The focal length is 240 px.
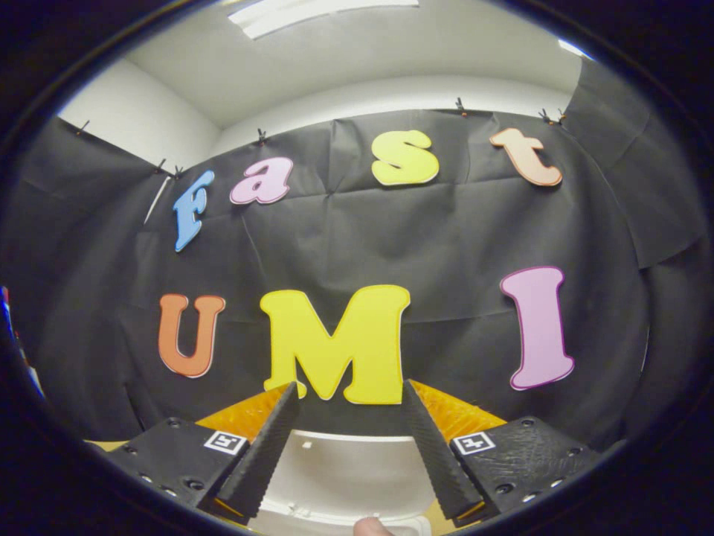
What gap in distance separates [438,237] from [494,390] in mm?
398

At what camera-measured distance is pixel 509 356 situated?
373mm

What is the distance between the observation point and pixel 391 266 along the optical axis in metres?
0.51

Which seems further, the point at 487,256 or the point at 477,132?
the point at 477,132

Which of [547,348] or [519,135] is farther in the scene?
[519,135]

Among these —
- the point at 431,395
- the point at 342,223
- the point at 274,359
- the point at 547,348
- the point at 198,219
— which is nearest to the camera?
the point at 431,395

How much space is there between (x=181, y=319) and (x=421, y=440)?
76.1 cm

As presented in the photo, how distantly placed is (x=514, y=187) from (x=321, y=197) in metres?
0.52

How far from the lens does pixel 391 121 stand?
684 mm

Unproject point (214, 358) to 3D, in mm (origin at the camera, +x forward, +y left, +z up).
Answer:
(519, 390, -276)

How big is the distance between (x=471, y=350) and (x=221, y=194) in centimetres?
93.5

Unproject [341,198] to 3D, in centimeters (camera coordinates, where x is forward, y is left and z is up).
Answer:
(60.4, 4.0, 21.0)

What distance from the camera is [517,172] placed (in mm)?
483

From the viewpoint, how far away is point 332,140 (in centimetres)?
70.4

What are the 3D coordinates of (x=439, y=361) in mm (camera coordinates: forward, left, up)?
(414, -165, -207)

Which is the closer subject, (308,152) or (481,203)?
(481,203)

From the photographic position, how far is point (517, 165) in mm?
484

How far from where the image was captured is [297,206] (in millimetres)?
624

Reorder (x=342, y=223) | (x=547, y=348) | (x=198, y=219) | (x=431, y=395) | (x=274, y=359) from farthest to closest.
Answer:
(x=198, y=219) → (x=342, y=223) → (x=274, y=359) → (x=547, y=348) → (x=431, y=395)

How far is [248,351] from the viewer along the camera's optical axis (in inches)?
20.18

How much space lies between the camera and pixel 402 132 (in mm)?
651

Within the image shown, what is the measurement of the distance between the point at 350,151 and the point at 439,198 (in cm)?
34.0

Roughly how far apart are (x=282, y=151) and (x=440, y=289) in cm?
76.4
